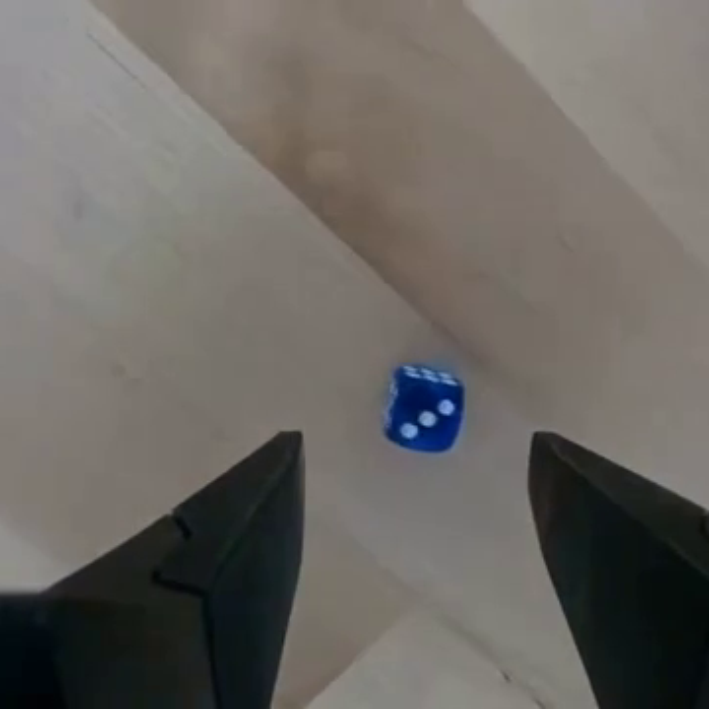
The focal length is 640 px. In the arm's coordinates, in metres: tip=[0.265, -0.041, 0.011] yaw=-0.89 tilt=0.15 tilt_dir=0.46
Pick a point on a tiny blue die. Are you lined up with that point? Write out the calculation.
Tiny blue die: at (424, 410)
Where the gripper would land: (415, 423)
Error right in the picture ≈ 0.001 m
Error up in the picture ≈ 0.002 m
Picture right, in the arm's axes = (cos(yaw), sin(yaw)) = (cos(-0.89), sin(-0.89)) = (0.629, -0.777)
Picture up, in the arm's axes = (-sin(yaw), cos(yaw)) = (0.777, 0.629)
Move = error right × picture right + error up × picture up = 0.001 × (0.629, -0.777) + 0.002 × (0.777, 0.629) = (0.002, 0.000) m
Goal = tip + move = (0.265, -0.041) + (0.002, 0.000) = (0.267, -0.041) m
Distance to move = √(0.002² + 0.000²) = 0.002 m
Lined up (within 0.02 m)? 0.002 < 0.02, so yes
